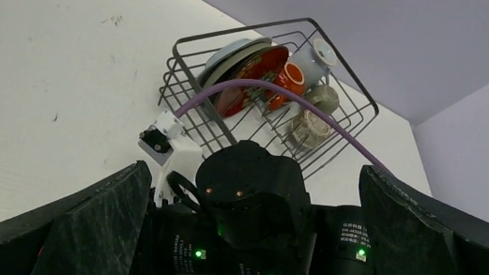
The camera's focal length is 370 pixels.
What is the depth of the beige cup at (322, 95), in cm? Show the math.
Physical size: about 6.4 cm
Edges: (311, 88), (337, 106)
Size in the image = sqrt((337 - 311)^2 + (106 - 88)^2) = 32 px
Depth = focal length * physical size / size in the image = 370 * 6.4 / 32 = 74.0 cm
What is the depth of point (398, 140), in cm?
100.1
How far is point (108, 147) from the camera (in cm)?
47.4
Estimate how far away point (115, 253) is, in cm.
11.7
